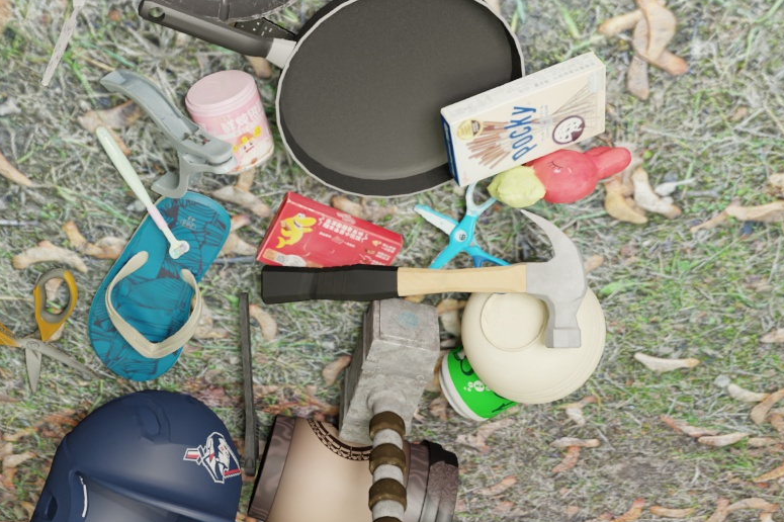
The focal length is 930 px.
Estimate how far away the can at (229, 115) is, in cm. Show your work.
Edge pixels: (213, 72), (245, 171)
Real size ≈ 9.7 cm
Size in pixels = sqrt((245 - 213)^2 + (171 - 72)^2) = 104 px
Depth = focal length * real size / size in pixels = 930 * 9.7 / 104 = 86.7 cm
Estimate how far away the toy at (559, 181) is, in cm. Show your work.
Edge pixels: (491, 180), (626, 167)
Real size ≈ 12.8 cm
Size in pixels = sqrt((626 - 491)^2 + (180 - 167)^2) = 136 px
Depth = focal length * real size / size in pixels = 930 * 12.8 / 136 = 87.5 cm
